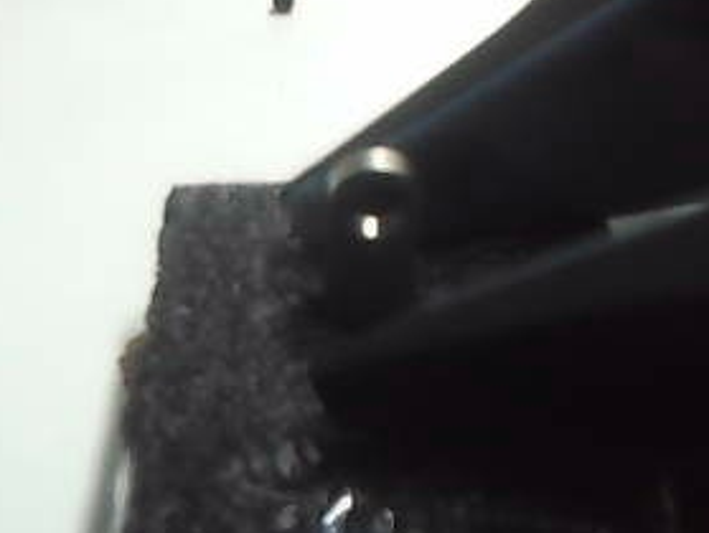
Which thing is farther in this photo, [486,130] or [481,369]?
[486,130]

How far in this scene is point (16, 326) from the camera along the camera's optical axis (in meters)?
0.198

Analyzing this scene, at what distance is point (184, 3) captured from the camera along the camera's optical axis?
262mm

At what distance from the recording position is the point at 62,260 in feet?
0.682

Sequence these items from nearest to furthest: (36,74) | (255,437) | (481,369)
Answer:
1. (481,369)
2. (255,437)
3. (36,74)

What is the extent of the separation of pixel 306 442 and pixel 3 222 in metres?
0.105

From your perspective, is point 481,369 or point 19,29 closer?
point 481,369

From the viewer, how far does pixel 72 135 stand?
0.230 meters

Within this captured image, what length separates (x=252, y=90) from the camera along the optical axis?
243 mm

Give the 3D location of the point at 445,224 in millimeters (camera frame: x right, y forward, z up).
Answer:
(11, 143, 5)

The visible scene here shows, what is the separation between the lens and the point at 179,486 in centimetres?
12.9

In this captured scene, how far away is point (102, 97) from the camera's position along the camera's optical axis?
0.239m

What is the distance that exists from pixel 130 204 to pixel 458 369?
120mm

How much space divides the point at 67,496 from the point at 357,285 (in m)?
0.065

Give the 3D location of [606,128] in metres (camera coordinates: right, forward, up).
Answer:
(0.029, 0.132, 0.016)

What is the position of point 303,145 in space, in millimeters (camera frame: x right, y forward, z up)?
(-10, 232, 24)

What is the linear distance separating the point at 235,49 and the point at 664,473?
0.159 metres

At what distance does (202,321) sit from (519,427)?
47 millimetres

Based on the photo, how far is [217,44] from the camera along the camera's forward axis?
0.253 metres

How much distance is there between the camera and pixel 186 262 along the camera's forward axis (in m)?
0.155

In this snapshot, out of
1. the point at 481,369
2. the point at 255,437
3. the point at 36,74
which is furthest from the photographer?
the point at 36,74

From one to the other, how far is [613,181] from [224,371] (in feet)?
0.171
